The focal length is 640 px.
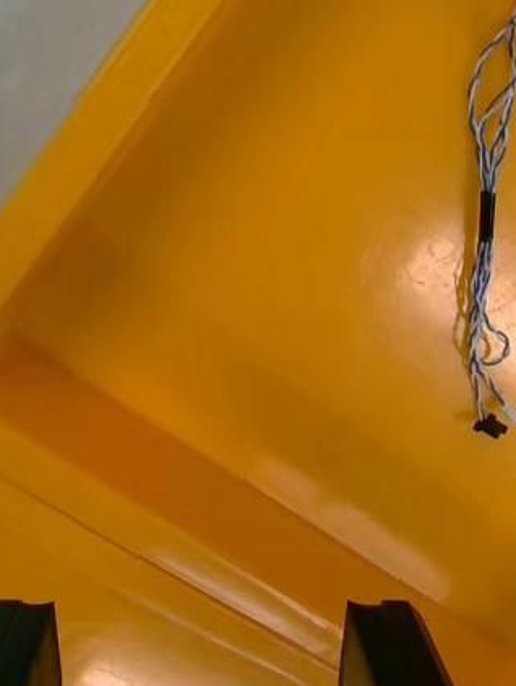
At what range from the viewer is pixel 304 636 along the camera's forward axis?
23.1 cm

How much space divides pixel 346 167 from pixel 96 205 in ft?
0.325

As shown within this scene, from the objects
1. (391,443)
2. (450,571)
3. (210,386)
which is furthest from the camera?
(450,571)

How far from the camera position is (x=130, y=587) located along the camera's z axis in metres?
0.212

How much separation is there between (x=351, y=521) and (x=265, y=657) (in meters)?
0.085

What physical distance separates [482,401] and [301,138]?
5.61 inches

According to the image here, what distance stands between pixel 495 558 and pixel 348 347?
0.136m

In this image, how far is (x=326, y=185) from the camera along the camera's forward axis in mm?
254

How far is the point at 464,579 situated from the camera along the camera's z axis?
0.322 m

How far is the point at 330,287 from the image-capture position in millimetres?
266

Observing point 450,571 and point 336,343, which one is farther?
point 450,571

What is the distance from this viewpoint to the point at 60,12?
21.9 centimetres

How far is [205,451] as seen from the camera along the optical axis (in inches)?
10.80

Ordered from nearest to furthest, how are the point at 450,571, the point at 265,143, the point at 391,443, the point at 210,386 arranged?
the point at 265,143, the point at 210,386, the point at 391,443, the point at 450,571

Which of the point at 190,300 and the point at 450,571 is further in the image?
the point at 450,571

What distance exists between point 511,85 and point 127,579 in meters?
0.236

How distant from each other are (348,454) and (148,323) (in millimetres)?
106

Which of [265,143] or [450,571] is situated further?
[450,571]

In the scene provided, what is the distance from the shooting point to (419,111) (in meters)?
0.254

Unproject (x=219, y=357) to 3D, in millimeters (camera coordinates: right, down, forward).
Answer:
(-16, 6, 264)

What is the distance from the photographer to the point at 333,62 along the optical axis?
242 millimetres

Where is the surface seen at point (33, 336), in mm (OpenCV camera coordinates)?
(-88, -3, 245)

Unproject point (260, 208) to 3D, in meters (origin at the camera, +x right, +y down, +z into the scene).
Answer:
(0.001, -0.053, 0.251)
